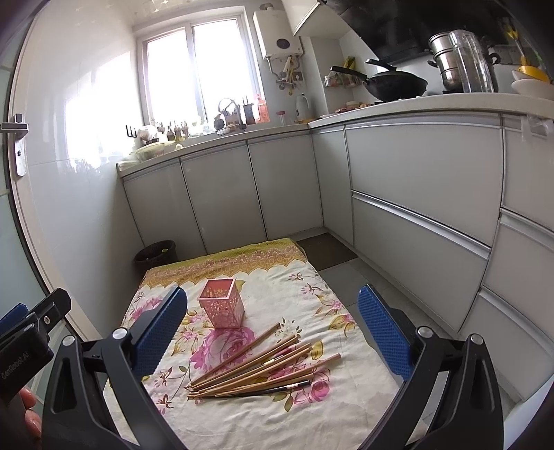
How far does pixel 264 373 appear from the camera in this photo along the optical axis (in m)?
0.330

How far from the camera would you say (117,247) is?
0.881m

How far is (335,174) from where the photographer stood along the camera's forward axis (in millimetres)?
1101

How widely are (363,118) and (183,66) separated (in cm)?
174.5

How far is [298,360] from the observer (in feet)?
1.152

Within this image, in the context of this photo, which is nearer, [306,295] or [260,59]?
[306,295]

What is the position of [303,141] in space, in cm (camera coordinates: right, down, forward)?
(18.8, -54.3, 123.3)

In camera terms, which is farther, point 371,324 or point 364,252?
point 364,252

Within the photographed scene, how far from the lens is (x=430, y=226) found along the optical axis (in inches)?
21.39

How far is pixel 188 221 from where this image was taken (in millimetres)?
1233

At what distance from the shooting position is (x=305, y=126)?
1.183m

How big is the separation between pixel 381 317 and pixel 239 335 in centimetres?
42.7

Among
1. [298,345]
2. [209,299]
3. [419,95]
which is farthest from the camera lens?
[419,95]

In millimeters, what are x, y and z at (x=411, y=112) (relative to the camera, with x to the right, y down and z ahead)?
(416, -350, 468)

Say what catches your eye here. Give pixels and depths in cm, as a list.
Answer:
- wok (395,83): 65.3 cm

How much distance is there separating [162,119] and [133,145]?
17.87 inches

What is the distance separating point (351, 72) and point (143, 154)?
52.53 inches

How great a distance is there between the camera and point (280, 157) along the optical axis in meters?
1.239
